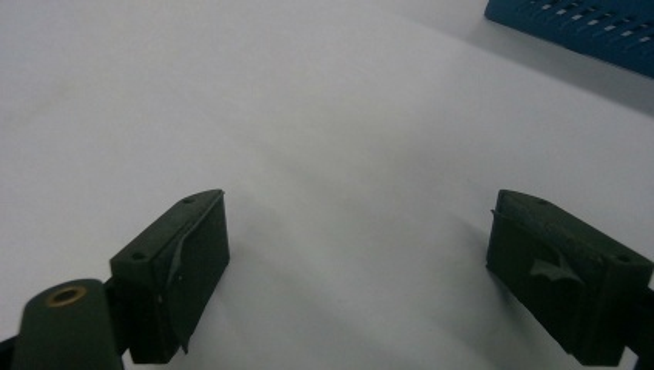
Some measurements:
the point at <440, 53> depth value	14.9 cm.
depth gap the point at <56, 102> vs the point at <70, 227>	2.8 cm.
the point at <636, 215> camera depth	10.8 cm.
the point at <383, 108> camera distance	13.3 cm.
